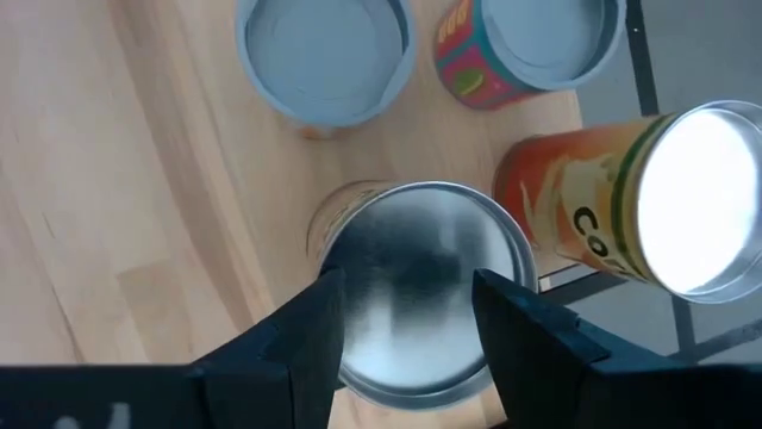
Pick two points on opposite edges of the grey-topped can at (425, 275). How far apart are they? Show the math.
Actual size ≈ 6.8 cm
Edge pixels: (401, 184), (458, 402)
Size in the image = √((458 - 401)² + (402 - 184)²) = 225 px
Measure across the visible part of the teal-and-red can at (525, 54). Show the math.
Actual size ≈ 7.9 cm
Edge pixels: (435, 54), (611, 54)
Size in the image = 611 - 435 = 176 px
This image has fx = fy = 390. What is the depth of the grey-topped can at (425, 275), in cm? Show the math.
Depth = focal length × actual size / size in the image = 390 × 6.8 / 225 = 11.8 cm
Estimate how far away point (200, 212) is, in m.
0.329
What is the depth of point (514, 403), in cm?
8.2
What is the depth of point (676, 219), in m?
0.127
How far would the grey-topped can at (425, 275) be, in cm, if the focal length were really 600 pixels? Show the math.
Depth = focal length × actual size / size in the image = 600 × 6.8 / 225 = 18.1 cm
